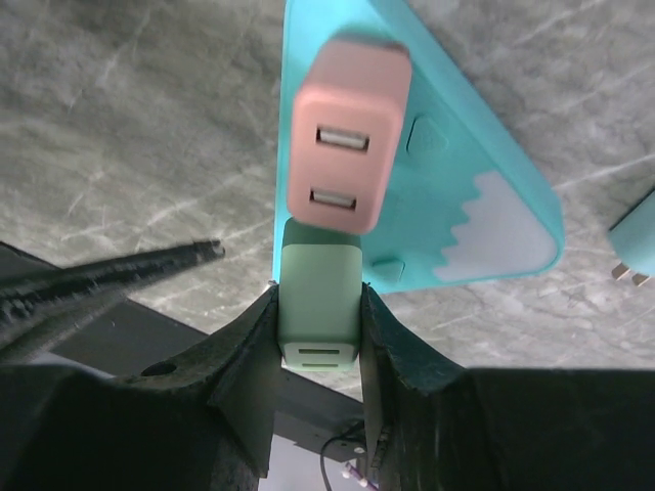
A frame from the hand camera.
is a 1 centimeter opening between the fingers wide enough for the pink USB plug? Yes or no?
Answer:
no
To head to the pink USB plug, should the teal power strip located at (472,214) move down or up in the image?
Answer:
up
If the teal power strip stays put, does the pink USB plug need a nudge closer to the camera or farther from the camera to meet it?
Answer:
farther
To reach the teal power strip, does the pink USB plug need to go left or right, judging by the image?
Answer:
right
